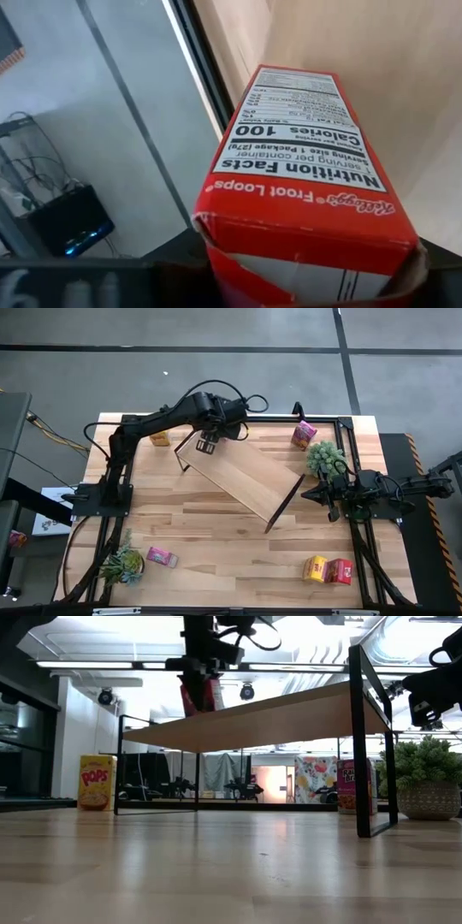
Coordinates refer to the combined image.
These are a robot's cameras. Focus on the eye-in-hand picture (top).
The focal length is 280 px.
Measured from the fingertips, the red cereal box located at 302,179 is 1.7 in away.
